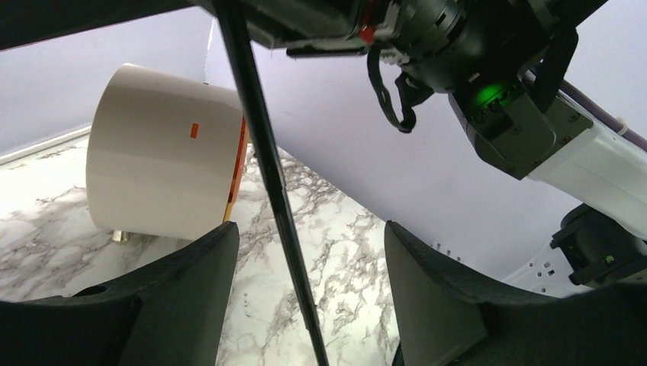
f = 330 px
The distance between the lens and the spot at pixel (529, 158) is 8.6 in.
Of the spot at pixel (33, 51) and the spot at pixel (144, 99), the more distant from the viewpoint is the spot at pixel (33, 51).
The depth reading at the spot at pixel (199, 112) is 16.6 in.
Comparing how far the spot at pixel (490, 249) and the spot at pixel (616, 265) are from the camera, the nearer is the spot at pixel (616, 265).
